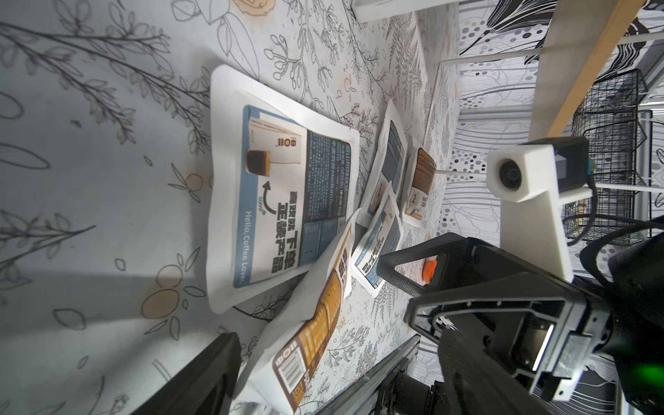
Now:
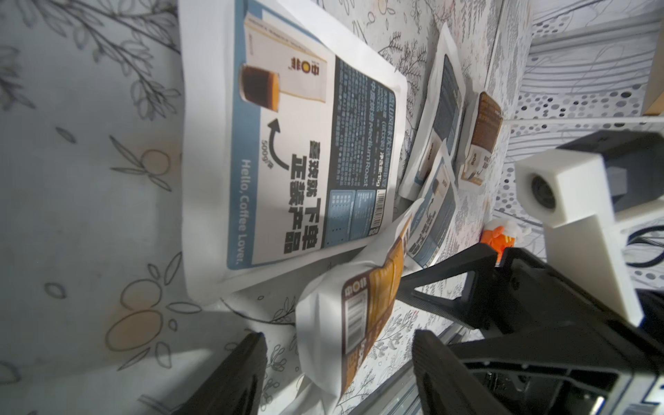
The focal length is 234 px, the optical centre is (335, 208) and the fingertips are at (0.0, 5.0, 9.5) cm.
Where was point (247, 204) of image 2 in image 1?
[248, 241]
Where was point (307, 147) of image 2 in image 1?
[288, 196]
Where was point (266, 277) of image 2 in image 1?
[259, 291]
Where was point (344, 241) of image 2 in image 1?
[313, 259]
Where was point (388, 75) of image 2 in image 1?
[345, 133]
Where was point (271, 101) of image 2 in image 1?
[264, 170]
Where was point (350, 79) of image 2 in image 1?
[317, 143]
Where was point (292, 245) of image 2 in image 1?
[277, 266]
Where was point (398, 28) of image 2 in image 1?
[357, 100]
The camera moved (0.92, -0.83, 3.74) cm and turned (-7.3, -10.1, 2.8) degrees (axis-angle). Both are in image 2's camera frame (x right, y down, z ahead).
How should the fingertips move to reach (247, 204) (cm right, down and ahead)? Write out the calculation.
In image 1: (248, 241)
Lens distortion: small
Corrected for the turn = (248, 241) rotated by (7.3, 10.1, -2.8) degrees = (294, 213)
Disparity in x = 294 - 247 = 47 px
Pixels from centre = 294 - 335 = -41 px
Depth = (focal length * move right - pixels from centre * move ahead) / disparity = (234 * 0.92 - (-41) * 3.74) / 47 = (215.28 - (-153.34)) / 47 = 368.62 / 47 = 7.8 cm
Right of the camera = (x - centre x) * depth / focal length = (247 - 335) * 7.8 / 234 = -2.9 cm
Down from the camera = (y - centre y) * depth / focal length = (204 - 208) * 7.8 / 234 = -0.1 cm
From the fingertips = (right, down, depth) - fingertips = (-2.9, -0.1, 7.8) - (0.0, 5.0, 9.5) = (-2.9, -5.1, -1.7) cm
Between the fingers? no
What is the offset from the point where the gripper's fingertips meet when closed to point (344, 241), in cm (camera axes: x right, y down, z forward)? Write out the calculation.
In image 1: (313, 259)
Lens distortion: small, but non-square pixels can throw off triangulation
Depth ~ 11.9 cm
Right of the camera = (x - centre x) * depth / focal length = (344 - 335) * 11.9 / 234 = 0.5 cm
Down from the camera = (y - centre y) * depth / focal length = (241 - 208) * 11.9 / 234 = 1.7 cm
From the fingertips = (right, down, depth) - fingertips = (0.5, 1.7, 11.9) - (0.0, 5.0, 9.5) = (0.5, -3.3, 2.4) cm
Between the fingers? no
